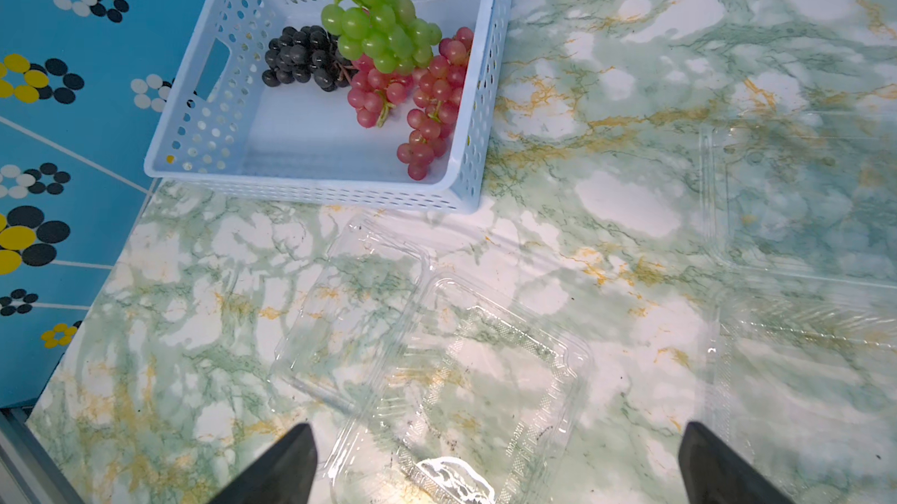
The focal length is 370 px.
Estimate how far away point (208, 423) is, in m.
0.356
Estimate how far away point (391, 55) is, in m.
0.296
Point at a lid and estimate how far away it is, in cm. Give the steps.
Location: (843, 195)
Edges: (851, 113), (851, 279)
Apparent size = 279 - 113 = 166 px
Physical size ≈ 11.8 cm
Depth = focal length × physical size / apparent size = 370 × 11.8 / 166 = 26.3 cm
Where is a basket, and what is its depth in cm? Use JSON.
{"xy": [250, 139], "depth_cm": 44.3}
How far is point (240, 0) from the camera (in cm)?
43.0
